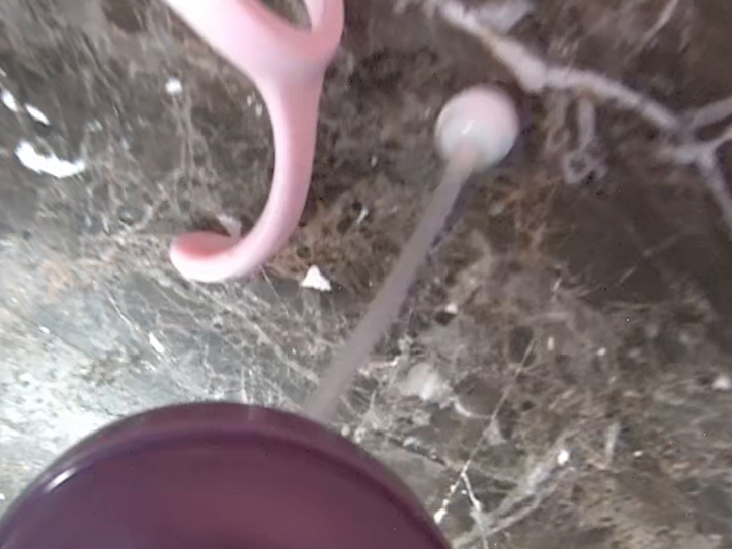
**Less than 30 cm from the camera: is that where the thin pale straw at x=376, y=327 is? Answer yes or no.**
yes

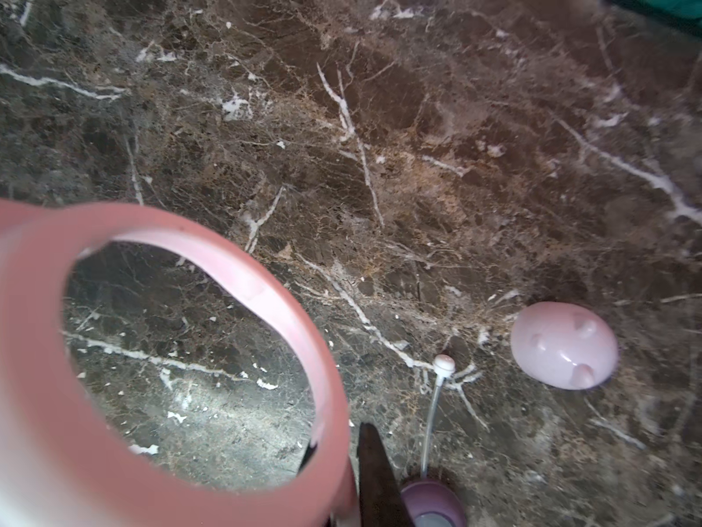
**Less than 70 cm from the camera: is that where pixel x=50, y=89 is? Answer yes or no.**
yes

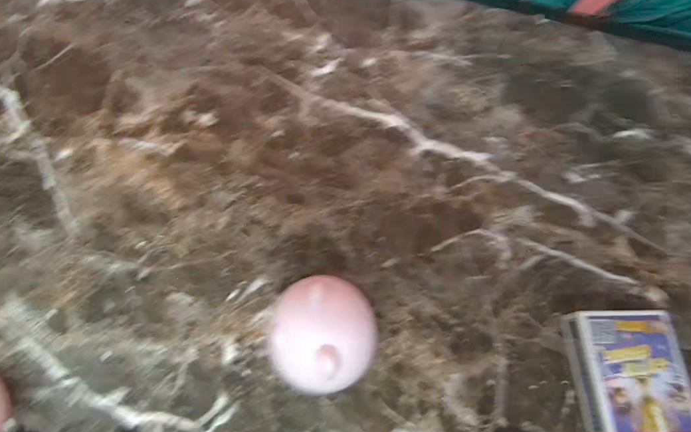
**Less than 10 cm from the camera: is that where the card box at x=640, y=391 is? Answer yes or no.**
no

